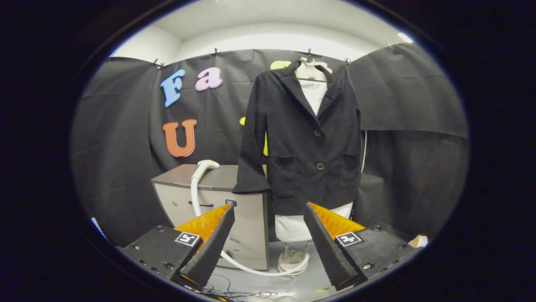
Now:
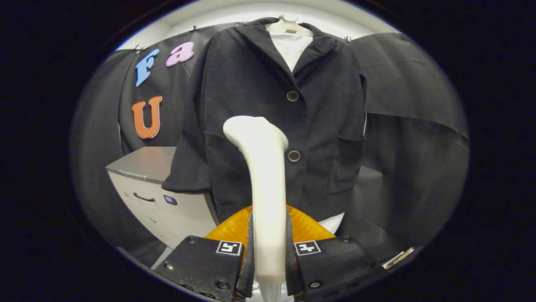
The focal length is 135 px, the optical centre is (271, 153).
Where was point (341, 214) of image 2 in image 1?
[350, 203]
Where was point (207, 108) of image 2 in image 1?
[271, 140]
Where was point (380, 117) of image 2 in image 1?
[377, 132]
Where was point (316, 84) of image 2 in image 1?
[329, 123]
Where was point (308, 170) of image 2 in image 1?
[328, 174]
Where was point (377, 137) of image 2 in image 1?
[376, 148]
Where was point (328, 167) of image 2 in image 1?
[338, 171]
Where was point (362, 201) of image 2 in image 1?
[368, 203]
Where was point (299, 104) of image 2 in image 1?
[321, 137]
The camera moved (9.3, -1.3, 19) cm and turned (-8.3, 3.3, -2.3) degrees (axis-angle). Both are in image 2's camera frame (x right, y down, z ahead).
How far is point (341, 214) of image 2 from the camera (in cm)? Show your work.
In image 1: (350, 203)
Lens distortion: too large to triangulate
Depth by eye: about 30.8 cm
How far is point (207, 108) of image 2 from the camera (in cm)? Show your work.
In image 1: (271, 140)
Lens distortion: too large to triangulate
Depth by eye: about 20.8 cm
